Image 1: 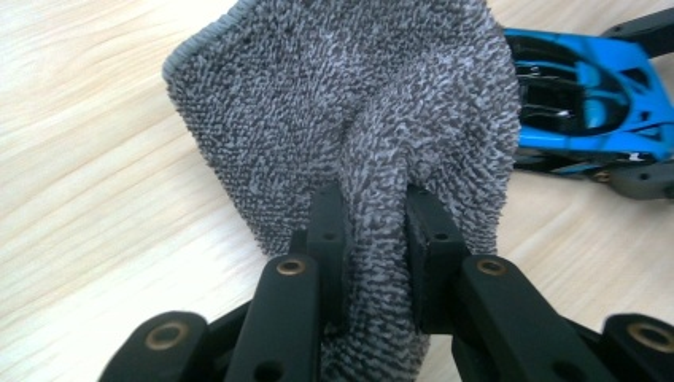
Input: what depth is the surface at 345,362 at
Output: approximately 7.8 cm
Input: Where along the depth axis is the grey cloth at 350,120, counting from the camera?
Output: approximately 9.8 cm
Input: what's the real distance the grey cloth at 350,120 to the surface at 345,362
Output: approximately 6.2 cm
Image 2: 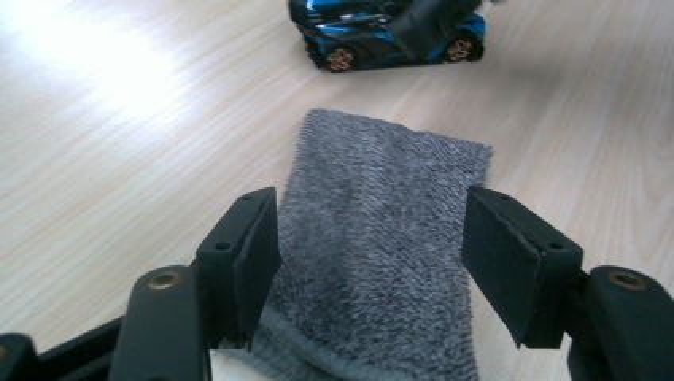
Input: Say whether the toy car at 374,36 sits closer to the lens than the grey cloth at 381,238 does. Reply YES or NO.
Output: NO
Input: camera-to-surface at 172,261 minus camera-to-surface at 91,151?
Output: approximately -3.4 cm
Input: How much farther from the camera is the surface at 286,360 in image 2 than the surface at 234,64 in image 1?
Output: 3.1 cm
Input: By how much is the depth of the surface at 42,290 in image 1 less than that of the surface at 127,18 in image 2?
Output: 14.7 cm
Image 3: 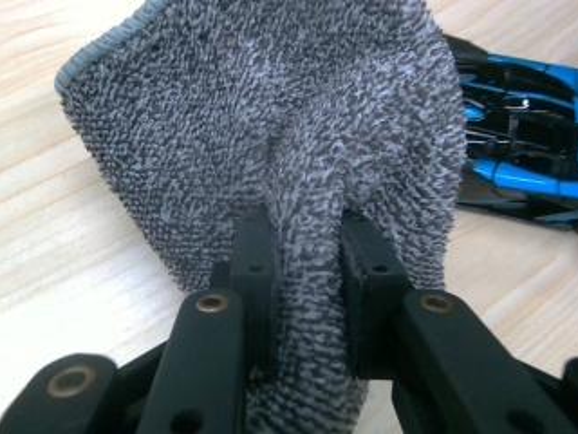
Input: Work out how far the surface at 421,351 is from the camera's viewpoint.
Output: approximately 6.2 cm
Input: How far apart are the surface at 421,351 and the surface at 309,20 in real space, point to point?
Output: approximately 7.9 cm
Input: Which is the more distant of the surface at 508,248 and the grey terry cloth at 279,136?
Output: the surface at 508,248
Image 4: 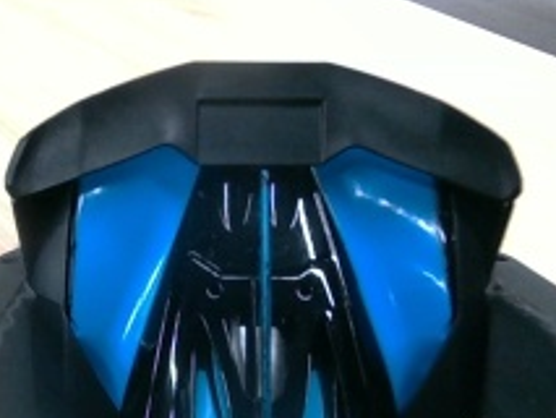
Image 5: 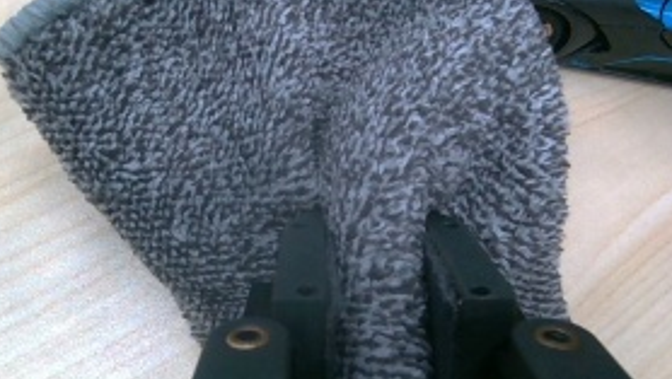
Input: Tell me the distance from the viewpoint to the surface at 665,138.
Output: approximately 15.6 cm
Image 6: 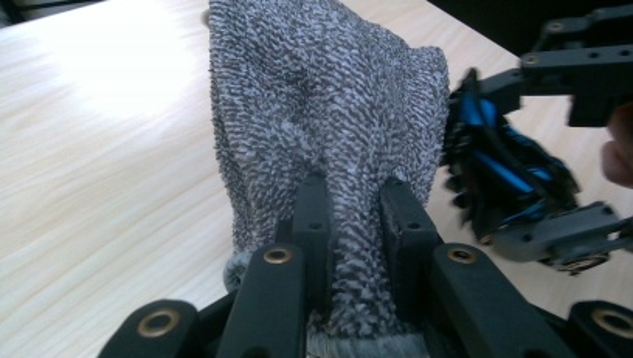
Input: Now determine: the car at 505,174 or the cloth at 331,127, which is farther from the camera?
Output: the car
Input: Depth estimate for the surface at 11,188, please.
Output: approximately 21.2 cm
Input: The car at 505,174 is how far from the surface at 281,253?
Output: approximately 9.9 cm
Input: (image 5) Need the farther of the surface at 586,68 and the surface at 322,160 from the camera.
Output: the surface at 586,68
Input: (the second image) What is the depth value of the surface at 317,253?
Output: approximately 15.9 cm
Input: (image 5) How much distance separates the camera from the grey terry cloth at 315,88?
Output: approximately 9.5 cm
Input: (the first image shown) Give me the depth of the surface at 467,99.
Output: approximately 8.9 cm
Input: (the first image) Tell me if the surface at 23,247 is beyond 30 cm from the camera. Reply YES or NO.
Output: NO
